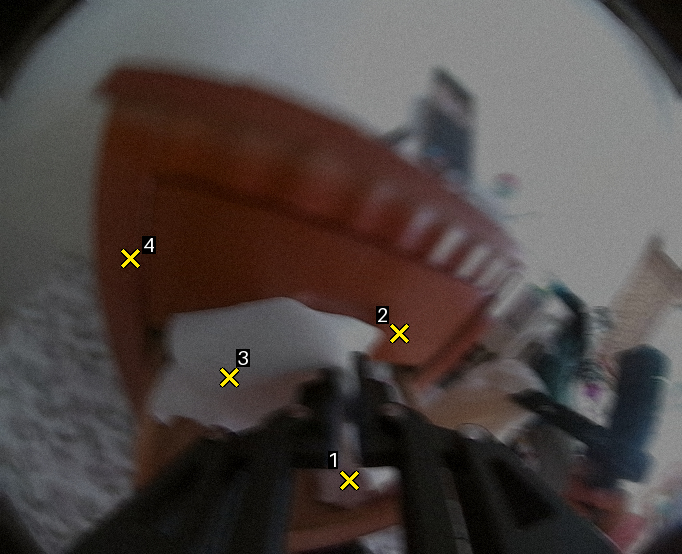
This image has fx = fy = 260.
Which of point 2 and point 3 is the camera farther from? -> point 2
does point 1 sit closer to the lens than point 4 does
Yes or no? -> No
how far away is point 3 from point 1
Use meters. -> 0.237
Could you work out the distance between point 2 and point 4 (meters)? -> 0.285
